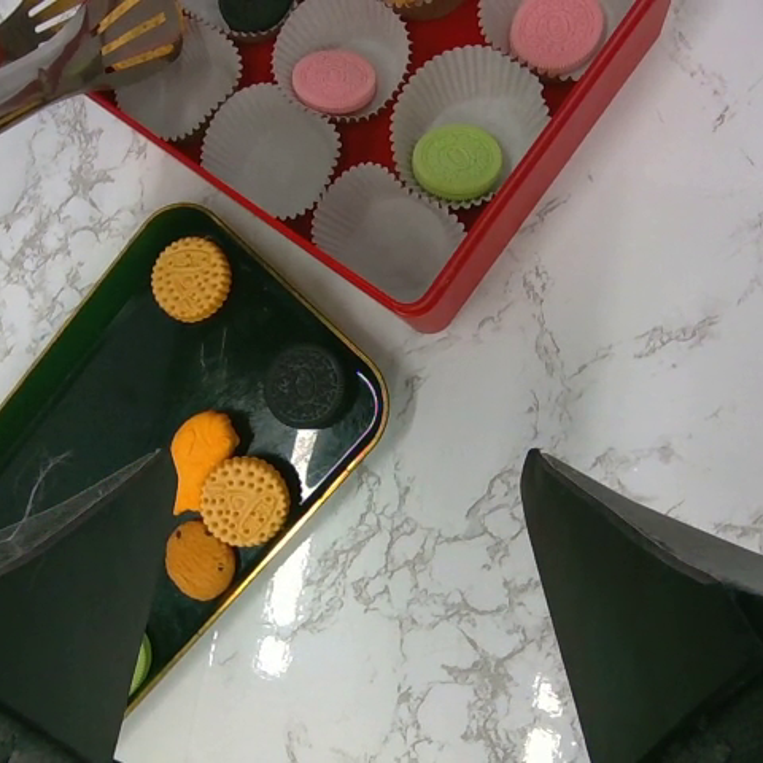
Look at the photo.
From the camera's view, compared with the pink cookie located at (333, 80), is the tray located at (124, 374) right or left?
left
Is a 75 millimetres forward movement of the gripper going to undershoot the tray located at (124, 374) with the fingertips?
yep
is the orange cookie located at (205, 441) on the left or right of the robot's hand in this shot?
left
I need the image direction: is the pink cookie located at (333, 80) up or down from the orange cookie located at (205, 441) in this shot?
up
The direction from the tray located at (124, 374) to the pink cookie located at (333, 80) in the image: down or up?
up
